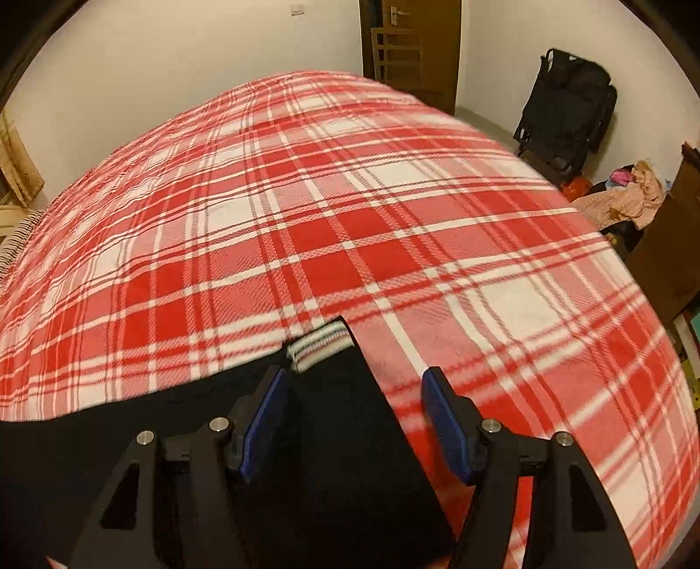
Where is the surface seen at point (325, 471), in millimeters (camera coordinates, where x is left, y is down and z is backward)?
(13, 80, -108)

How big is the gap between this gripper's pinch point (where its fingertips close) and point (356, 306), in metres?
0.04

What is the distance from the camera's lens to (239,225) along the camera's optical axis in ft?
0.69

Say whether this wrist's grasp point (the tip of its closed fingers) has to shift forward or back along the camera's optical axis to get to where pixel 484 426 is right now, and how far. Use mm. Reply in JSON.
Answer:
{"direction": "back", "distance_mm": 53}

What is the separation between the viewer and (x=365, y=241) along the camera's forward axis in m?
0.19

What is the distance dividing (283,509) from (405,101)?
0.60m

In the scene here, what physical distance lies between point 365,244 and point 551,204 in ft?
0.71

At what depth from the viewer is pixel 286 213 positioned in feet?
0.70

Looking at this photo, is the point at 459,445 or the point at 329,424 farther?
the point at 329,424

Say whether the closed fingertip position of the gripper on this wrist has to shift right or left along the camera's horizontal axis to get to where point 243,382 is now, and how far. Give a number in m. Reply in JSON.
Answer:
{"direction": "left", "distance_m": 0.061}

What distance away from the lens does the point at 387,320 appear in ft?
0.50

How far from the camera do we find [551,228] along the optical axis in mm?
195

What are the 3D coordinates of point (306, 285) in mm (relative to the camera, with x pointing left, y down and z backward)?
(30, -10, -171)

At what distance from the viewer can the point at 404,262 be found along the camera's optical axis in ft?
0.58

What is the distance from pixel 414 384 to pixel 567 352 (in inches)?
4.21

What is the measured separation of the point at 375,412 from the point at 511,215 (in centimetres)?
20.3

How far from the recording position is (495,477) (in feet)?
0.17

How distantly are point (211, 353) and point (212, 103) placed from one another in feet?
2.76

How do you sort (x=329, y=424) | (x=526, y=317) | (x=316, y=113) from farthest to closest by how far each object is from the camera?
(x=316, y=113), (x=526, y=317), (x=329, y=424)

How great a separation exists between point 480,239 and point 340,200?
0.394ft

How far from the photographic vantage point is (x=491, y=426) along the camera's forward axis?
7.6cm

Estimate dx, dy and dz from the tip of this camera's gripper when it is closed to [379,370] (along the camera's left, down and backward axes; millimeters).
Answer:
(-13, 0, -6)

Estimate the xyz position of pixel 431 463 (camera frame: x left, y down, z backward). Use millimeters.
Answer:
(-38, 78, -108)

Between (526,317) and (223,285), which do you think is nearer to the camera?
(526,317)

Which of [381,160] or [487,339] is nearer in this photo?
[487,339]

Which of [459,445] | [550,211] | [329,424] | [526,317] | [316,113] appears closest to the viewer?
[459,445]

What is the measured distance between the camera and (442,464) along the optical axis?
0.11 m
